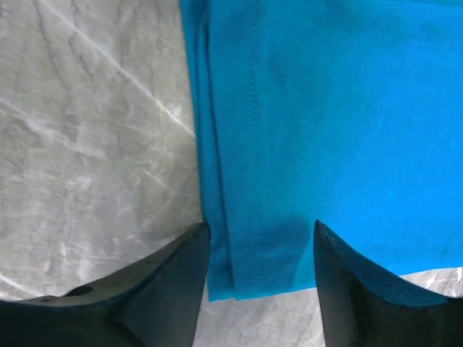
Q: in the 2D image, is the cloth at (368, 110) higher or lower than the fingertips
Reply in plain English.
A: In the 2D image, the cloth at (368, 110) appears higher than the fingertips.
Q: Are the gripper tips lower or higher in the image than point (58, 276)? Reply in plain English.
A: In the image, the gripper tips appear higher than point (58, 276).
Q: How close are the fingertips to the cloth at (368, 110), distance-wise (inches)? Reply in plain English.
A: Measured from the fingertips, the cloth at (368, 110) is 2.8 inches away.
